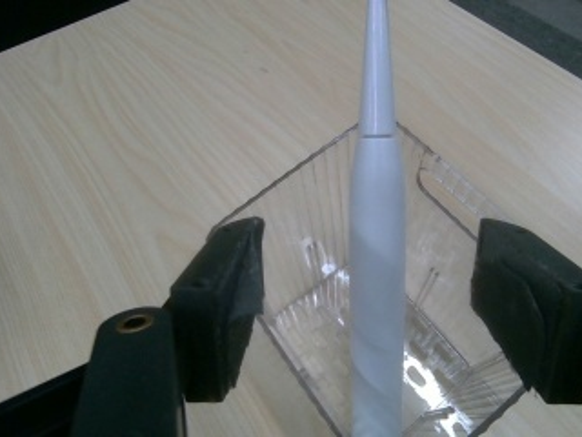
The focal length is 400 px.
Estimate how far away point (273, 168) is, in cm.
29.7
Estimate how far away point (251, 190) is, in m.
0.288
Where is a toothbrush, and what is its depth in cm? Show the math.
Pixel: (377, 195)
Opposite edges: (350, 218), (404, 218)
Size in pixels = 404 − 350 = 54 px
Physical size ≈ 2.1 cm
Distance from the camera = focal length × physical size ÷ size in pixels = 400 × 2.1 ÷ 54 = 15.6 cm
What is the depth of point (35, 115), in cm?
33.0
